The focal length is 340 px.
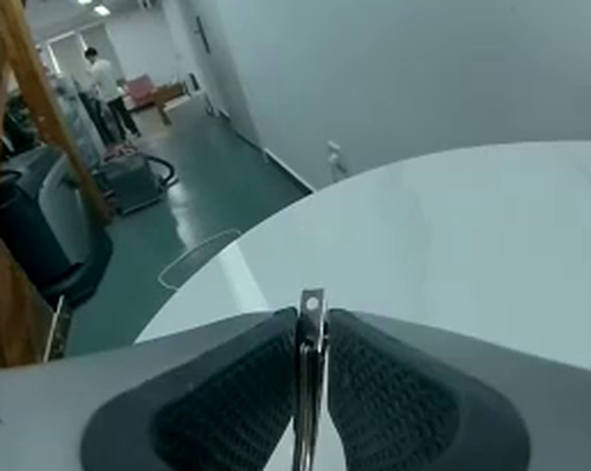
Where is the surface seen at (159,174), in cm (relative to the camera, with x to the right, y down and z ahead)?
(-110.8, -45.8, 268.6)

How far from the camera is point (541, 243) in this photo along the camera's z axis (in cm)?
23.5

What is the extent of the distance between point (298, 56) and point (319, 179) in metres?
0.622

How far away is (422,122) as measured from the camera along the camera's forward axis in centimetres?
72.5

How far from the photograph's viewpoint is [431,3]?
505mm

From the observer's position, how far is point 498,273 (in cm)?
23.2

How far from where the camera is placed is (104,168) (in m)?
2.197

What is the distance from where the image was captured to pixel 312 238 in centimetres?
33.4

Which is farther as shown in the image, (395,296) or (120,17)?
(120,17)

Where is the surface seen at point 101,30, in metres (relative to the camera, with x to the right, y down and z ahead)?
(-2.549, -2.474, 3.591)

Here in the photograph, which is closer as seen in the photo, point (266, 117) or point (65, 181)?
point (65, 181)

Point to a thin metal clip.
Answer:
[301, 446]

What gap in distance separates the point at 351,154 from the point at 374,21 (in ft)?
1.760

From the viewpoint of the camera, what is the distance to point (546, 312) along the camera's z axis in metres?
0.195

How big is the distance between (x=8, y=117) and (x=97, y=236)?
3.583ft

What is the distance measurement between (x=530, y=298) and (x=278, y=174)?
2.190 meters

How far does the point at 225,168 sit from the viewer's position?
2660mm

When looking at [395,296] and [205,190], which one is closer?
[395,296]
